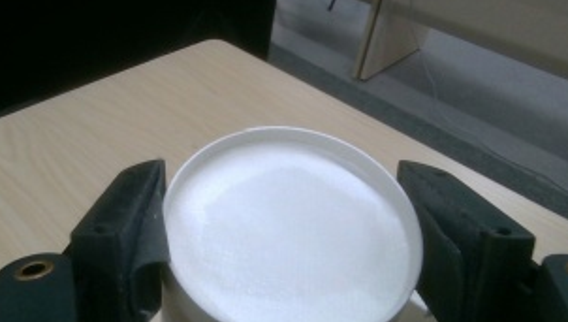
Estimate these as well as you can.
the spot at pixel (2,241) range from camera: 32 centimetres
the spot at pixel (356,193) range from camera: 9 centimetres
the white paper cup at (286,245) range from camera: 8 centimetres
